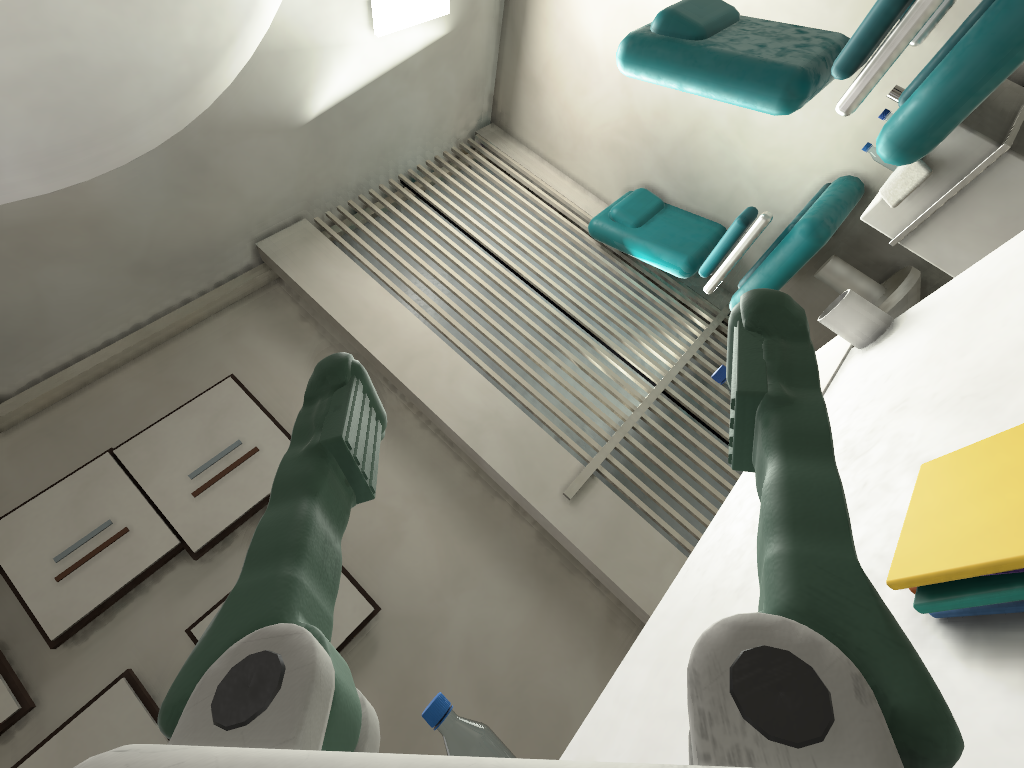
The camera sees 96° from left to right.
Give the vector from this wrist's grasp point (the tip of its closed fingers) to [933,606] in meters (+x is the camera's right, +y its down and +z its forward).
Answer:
(0.266, 0.150, 0.165)

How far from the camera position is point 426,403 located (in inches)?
83.03

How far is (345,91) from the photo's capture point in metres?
2.23

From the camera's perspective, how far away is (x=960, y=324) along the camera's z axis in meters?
0.61

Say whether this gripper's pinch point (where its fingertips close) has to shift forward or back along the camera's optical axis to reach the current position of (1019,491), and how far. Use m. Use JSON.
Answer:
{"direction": "forward", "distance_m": 0.150}

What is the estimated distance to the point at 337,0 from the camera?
75.97 inches

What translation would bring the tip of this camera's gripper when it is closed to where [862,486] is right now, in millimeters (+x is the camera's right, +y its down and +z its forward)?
(389, 121, 388)

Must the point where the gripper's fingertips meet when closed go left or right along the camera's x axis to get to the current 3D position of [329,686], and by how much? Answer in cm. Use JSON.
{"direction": "left", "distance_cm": 3.3}

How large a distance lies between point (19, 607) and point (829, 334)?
3.77 m

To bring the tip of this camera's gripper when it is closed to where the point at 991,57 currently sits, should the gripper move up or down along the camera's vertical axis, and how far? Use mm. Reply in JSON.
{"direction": "up", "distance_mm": 727}

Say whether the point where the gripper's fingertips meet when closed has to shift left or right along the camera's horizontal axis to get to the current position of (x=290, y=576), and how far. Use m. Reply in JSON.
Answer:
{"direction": "left", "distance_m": 0.046}

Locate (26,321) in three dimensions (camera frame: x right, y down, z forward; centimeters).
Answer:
(-193.6, -24.9, 184.5)

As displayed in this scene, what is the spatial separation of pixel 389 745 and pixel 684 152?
296.1 centimetres

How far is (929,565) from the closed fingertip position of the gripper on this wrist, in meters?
0.34

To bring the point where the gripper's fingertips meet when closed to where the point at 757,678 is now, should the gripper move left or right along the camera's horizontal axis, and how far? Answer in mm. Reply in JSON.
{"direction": "right", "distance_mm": 18}

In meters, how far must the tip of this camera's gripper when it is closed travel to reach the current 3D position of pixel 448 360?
2.13

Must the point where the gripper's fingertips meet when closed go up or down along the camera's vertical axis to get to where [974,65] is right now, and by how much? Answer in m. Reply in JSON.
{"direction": "up", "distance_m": 0.725}

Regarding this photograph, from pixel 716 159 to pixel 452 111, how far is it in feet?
5.23

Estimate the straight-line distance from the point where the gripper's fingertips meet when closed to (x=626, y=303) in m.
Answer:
2.56

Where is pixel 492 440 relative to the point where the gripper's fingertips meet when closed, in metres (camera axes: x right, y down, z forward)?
(-0.095, 0.259, 1.937)
